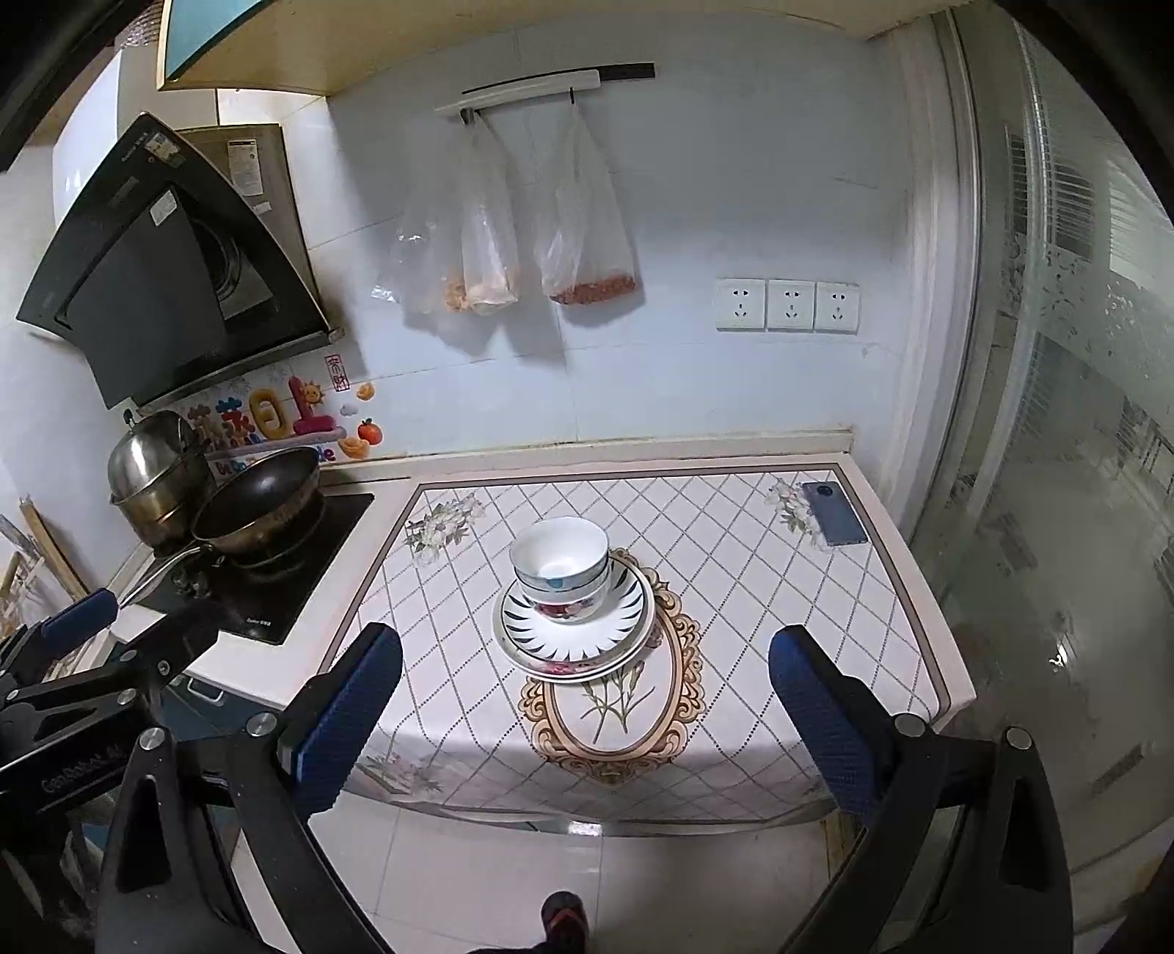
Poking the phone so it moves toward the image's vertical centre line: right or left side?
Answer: Right
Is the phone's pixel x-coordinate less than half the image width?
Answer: No
